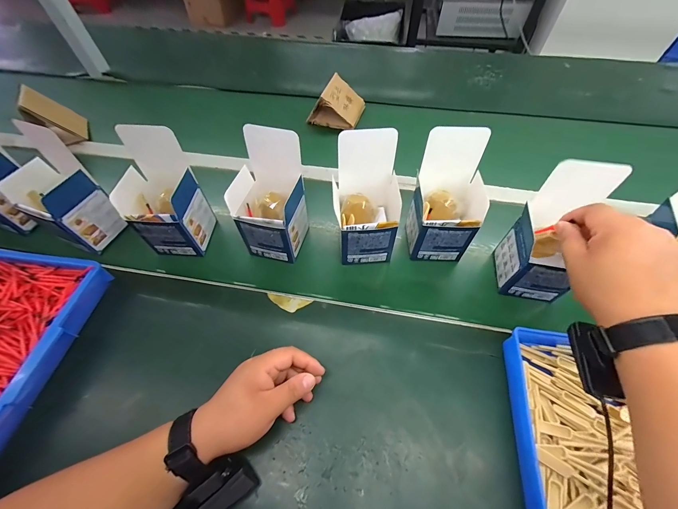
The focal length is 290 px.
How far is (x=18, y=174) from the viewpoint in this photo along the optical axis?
42.6 centimetres

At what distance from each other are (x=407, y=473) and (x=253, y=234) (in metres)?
0.365

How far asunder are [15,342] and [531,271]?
68.1cm

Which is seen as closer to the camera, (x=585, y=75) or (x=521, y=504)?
(x=521, y=504)

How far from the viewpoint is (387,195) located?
0.475 metres

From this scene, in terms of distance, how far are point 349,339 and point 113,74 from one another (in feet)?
3.650

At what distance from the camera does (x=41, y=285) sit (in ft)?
1.311

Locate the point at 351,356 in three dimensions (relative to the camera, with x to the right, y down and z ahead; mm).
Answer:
(18, 142, 406)

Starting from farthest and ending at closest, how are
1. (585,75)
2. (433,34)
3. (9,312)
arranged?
(433,34), (585,75), (9,312)

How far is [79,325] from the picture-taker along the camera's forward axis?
0.400 metres

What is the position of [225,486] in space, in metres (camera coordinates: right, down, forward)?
(-0.112, 0.229, 0.288)

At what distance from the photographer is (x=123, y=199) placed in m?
0.437

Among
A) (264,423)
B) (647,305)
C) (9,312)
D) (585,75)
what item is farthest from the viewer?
(585,75)

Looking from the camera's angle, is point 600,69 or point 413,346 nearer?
point 413,346

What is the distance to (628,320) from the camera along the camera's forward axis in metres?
0.248

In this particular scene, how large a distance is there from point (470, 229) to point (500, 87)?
568mm

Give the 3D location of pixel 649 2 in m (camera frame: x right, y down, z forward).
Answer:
(1.597, -1.297, 1.501)

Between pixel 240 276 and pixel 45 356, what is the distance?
27.8cm

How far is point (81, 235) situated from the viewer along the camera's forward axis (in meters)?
0.456

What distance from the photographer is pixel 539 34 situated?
168.5 centimetres

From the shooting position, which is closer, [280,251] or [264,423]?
[264,423]

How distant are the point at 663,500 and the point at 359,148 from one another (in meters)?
0.421

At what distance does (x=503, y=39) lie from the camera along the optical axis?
174.3 centimetres
